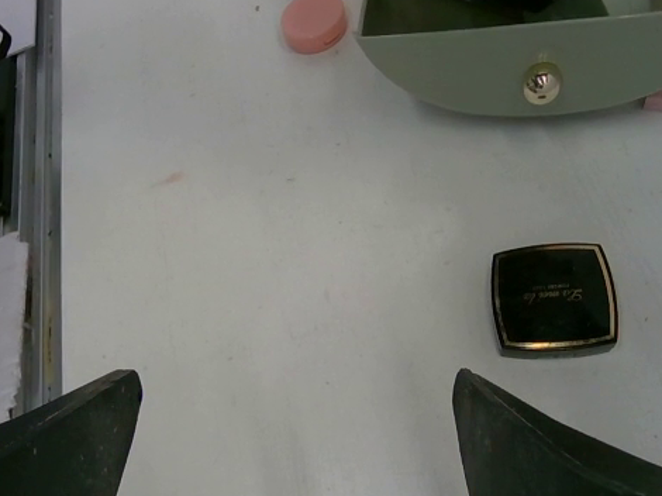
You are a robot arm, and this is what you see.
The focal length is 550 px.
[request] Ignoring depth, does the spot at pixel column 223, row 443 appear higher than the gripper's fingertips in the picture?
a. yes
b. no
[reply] b.
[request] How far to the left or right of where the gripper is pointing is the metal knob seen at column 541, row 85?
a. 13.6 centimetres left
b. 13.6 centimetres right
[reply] b.
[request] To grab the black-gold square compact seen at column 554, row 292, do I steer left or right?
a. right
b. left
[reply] a.
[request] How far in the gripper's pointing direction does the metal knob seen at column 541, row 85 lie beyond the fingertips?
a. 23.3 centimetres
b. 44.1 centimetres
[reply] a.
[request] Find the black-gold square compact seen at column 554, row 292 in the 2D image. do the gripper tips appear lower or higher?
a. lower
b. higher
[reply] a.
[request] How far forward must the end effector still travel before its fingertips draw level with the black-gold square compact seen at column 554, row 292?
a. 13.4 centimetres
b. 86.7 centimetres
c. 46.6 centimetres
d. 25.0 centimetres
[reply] a.
